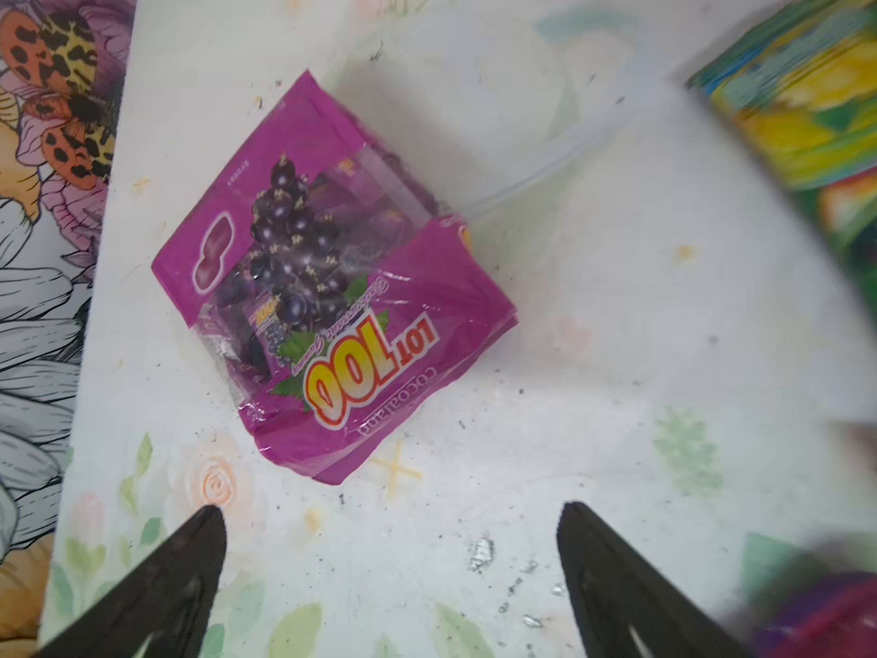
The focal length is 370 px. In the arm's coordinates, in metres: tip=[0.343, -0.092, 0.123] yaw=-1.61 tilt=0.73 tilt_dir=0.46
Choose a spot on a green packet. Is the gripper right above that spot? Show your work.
Green packet: at (822, 85)
Where the gripper would land: (474, 452)
Error right in the image ≈ 0.142 m
Error up in the image ≈ 0.137 m
Image right, in the arm's axes = (cos(yaw), sin(yaw)) = (cos(-1.61), sin(-1.61)) = (-0.039, -0.999)
Image up, in the arm's axes = (-sin(yaw), cos(yaw)) = (0.999, -0.039)
Move = error right · image right + error up · image up = 0.142 · (-0.039, -0.999) + 0.137 · (0.999, -0.039) = (0.131, -0.147) m
New position = tip + move = (0.343, -0.092) + (0.131, -0.147) = (0.474, -0.239) m
Distance to move = √(0.131² + (-0.147)²) = 0.197 m
Lined up (within 0.02 m)? 0.197 ≥ 0.02, so no
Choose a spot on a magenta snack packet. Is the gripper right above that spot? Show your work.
Magenta snack packet: at (340, 302)
Where the gripper would land: (474, 452)
Error right in the image ≈ -0.044 m
Error up in the image ≈ 0.067 m
Image right, in the arm's axes = (cos(yaw), sin(yaw)) = (cos(-1.61), sin(-1.61)) = (-0.039, -0.999)
Image up, in the arm's axes = (-sin(yaw), cos(yaw)) = (0.999, -0.039)
Move = error right · image right + error up · image up = -0.044 · (-0.039, -0.999) + 0.067 · (0.999, -0.039) = (0.069, 0.041) m
New position = tip + move = (0.343, -0.092) + (0.069, 0.041) = (0.412, -0.051) m
Distance to move = √(0.069² + 0.041²) = 0.080 m
Lined up (within 0.02 m)? 0.080 ≥ 0.02, so no
